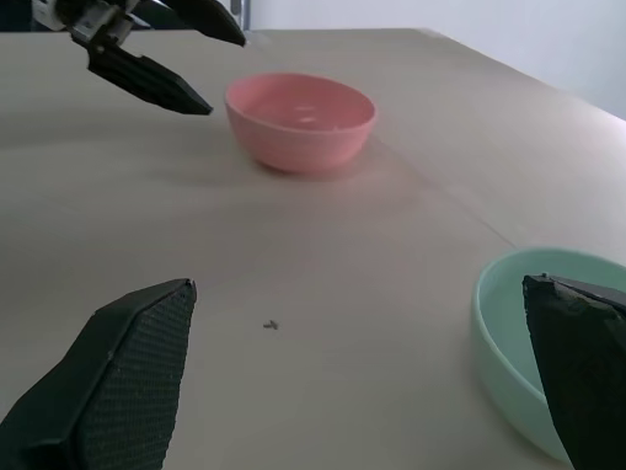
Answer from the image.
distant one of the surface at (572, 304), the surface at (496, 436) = The surface at (496, 436)
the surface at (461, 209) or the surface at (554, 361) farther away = The surface at (461, 209)
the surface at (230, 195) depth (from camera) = 14.4 inches
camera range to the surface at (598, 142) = 23.5 inches
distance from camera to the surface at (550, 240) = 15.1 inches
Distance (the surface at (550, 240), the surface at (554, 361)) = 13.0 inches
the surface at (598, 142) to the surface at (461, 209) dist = 12.5 inches
